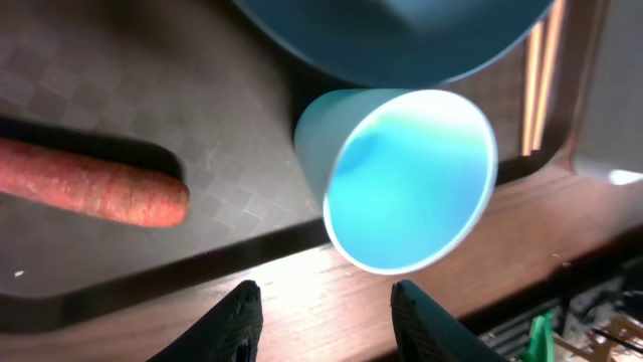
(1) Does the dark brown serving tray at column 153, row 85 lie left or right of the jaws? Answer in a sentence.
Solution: The lateral correction needed for the dark brown serving tray at column 153, row 85 is to the left.
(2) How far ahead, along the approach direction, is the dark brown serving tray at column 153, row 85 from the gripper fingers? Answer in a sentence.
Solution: Only counting the approach direction, the dark brown serving tray at column 153, row 85 is forward of the fingertip plane by 9.1 centimeters.
